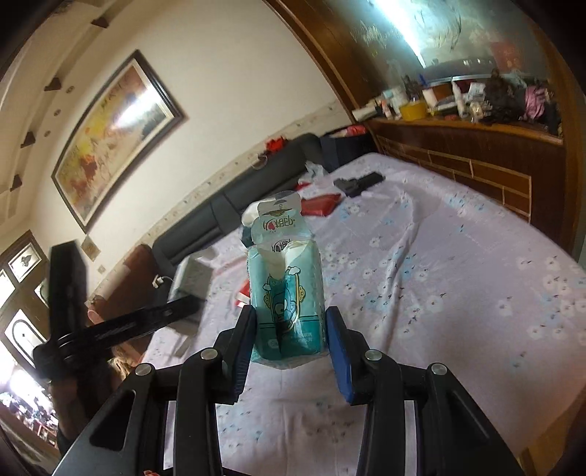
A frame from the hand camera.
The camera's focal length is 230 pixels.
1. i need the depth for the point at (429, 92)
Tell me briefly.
From the lens, the point at (429, 92) is about 51.6cm away.
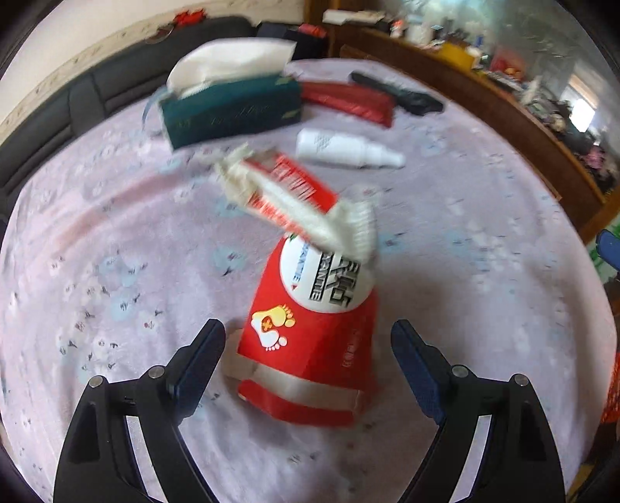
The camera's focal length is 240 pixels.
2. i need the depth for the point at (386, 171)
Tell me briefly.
From the lens, the point at (386, 171) is about 20.7cm away.
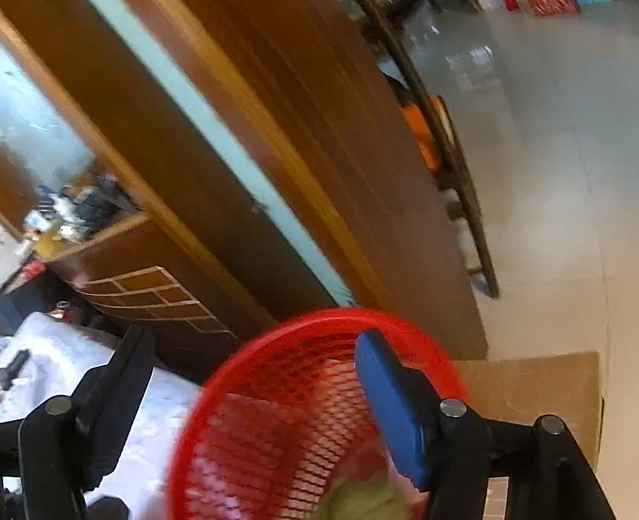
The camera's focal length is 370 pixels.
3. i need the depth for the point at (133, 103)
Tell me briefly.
From the lens, the point at (133, 103) is about 43.9cm away.
